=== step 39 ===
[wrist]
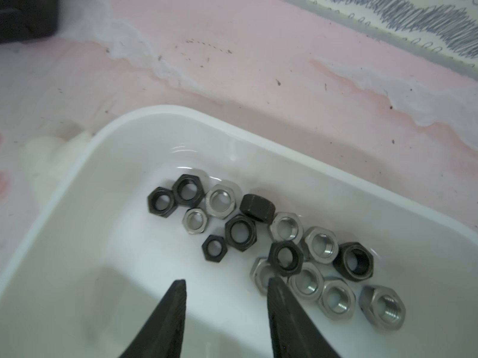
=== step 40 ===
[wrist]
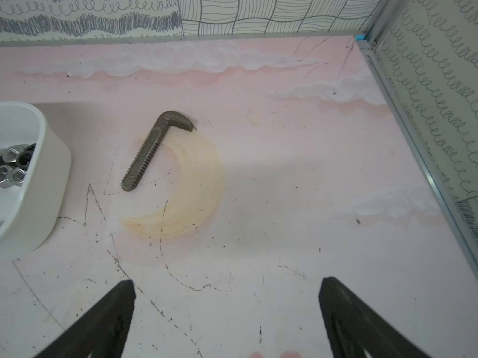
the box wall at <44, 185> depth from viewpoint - 200 mm
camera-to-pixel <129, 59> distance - 339 mm
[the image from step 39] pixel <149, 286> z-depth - 148 mm
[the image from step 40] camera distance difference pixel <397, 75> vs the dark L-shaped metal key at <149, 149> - 150 mm
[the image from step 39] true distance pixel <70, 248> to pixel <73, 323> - 47 mm
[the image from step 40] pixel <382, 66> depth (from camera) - 434 mm
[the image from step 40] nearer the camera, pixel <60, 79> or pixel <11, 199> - pixel <11, 199>
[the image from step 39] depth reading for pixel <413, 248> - 147 mm
